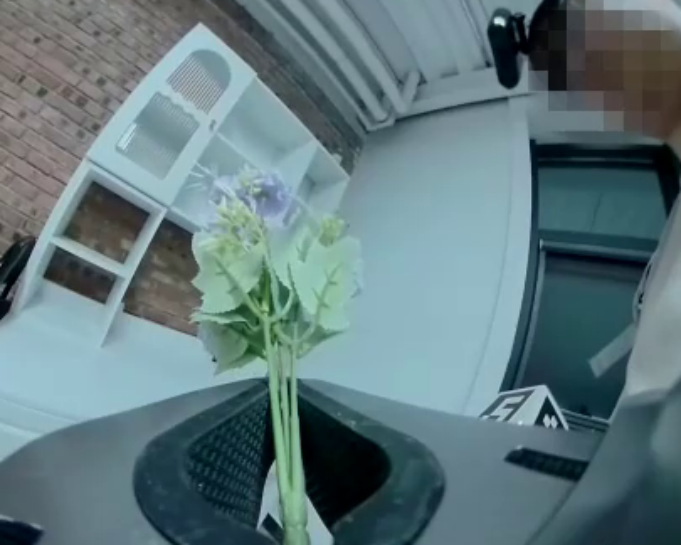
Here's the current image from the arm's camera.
From the viewpoint of this photo, the blooms @ (269, 258) is 0.11 m away.
From the viewpoint of this photo, point (332, 206) is 1.27 m away.
From the viewpoint of this photo, point (421, 451) is 0.06 m away.
From the viewpoint of this photo, point (234, 238) is 0.11 m away.
From the viewpoint of this photo, point (448, 130) is 1.52 m away.
From the viewpoint of this photo, point (475, 389) is 0.93 m away.
Point (120, 135) lies at roughly 0.49 m from the camera.
